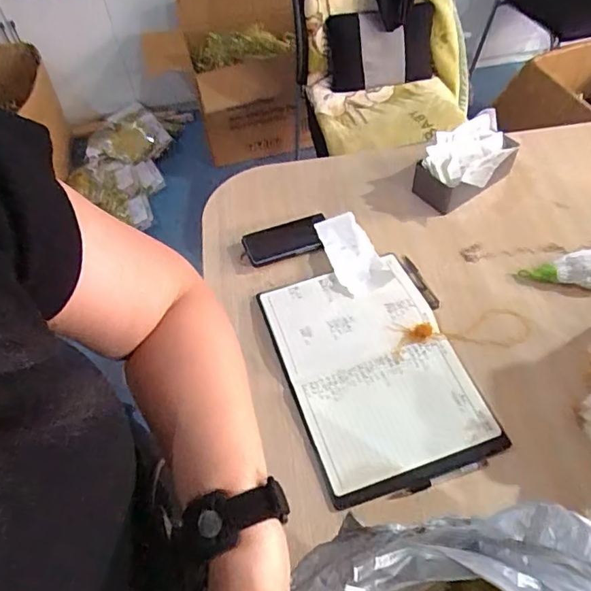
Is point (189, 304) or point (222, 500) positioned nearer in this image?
point (222, 500)

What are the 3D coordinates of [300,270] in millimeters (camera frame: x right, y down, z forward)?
(8, -44, 915)

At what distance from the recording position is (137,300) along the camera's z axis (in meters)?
0.380

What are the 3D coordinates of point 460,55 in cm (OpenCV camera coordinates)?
(54.1, -79.1, 171.7)

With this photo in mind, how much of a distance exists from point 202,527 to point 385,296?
0.581 metres

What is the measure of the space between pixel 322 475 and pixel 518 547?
303 mm

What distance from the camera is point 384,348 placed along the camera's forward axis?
0.807 meters

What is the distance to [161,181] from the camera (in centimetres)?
205.7

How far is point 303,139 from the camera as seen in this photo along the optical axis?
189.1 cm

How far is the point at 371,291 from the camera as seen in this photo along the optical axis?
0.860 metres

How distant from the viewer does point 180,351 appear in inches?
14.93

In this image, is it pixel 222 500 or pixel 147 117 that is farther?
pixel 147 117

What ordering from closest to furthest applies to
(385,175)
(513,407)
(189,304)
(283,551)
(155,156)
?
(283,551) → (189,304) → (513,407) → (385,175) → (155,156)

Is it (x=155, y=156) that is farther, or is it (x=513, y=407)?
(x=155, y=156)

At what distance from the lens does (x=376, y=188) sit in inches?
40.14

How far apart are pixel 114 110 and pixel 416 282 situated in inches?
73.08

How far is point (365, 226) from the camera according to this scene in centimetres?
97.0

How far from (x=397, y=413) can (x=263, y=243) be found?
1.258 ft

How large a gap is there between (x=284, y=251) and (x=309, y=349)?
0.211 meters

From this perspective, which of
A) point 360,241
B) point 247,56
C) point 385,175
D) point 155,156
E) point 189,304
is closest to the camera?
point 189,304

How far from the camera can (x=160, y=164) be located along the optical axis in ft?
6.680

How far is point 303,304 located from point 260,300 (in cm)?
7.2

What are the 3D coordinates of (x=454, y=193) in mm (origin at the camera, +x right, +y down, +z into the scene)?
(285, -184, 948)
